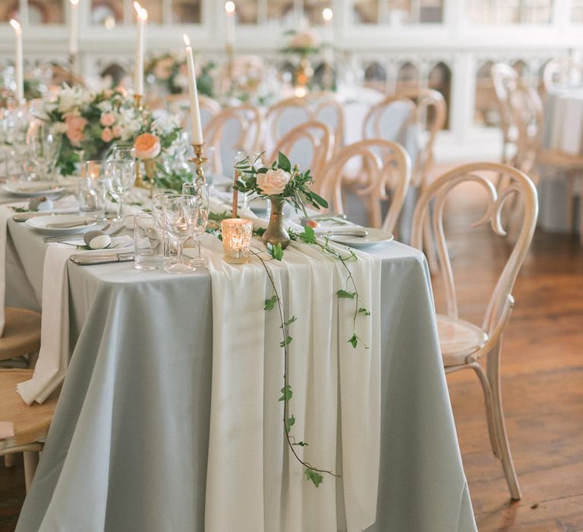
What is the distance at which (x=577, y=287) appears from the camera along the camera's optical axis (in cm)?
425

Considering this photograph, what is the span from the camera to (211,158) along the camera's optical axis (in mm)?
3031

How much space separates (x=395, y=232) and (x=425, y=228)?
957 millimetres

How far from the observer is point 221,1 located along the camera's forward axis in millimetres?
7266

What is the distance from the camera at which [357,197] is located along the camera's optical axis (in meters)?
4.81

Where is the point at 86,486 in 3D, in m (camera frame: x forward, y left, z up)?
(1.58, 0.38, -0.41)

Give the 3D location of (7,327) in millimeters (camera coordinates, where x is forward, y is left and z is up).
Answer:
(2213, 736, -161)

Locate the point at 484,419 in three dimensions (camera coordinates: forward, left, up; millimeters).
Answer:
(2764, -626, -498)

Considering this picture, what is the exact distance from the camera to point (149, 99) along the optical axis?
4777 millimetres

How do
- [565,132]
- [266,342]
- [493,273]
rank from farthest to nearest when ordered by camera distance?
[565,132], [493,273], [266,342]

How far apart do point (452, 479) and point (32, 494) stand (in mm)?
879

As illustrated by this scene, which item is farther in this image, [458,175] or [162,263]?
[458,175]

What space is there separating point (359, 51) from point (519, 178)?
5.82 m

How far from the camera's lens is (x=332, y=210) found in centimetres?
319

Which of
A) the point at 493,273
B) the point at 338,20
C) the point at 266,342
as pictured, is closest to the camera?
the point at 266,342

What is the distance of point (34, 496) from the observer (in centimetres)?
167

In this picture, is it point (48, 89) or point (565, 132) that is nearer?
point (48, 89)

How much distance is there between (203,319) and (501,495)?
1.10 meters

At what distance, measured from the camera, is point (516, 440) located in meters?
2.63

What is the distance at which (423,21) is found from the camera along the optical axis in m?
7.94

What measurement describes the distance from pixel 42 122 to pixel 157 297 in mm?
1451

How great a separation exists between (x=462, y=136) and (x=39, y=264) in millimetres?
6659

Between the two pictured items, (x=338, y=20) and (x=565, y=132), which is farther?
(x=338, y=20)
